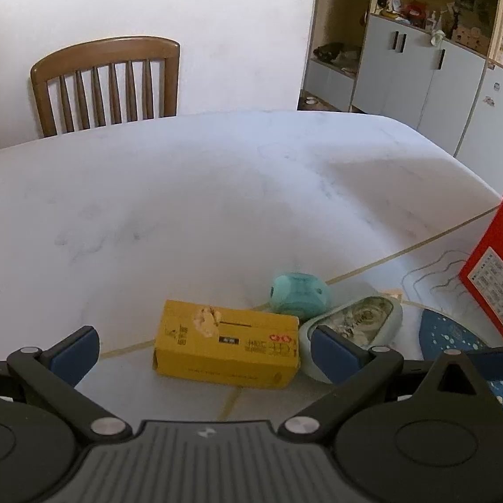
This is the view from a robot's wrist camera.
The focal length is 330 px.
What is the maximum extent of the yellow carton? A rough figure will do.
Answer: Around 0.07 m long.
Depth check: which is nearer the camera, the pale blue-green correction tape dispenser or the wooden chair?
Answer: The pale blue-green correction tape dispenser.
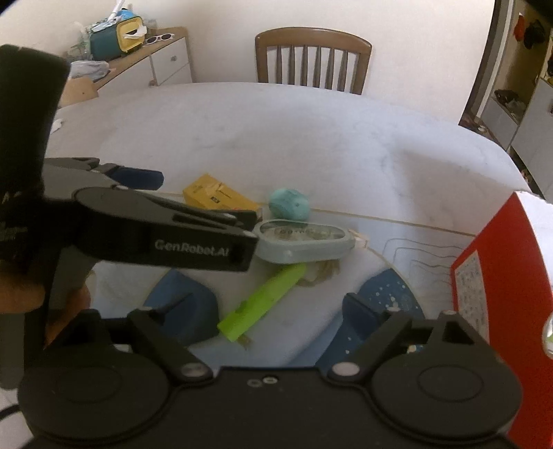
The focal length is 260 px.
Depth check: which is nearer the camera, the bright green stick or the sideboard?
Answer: The bright green stick.
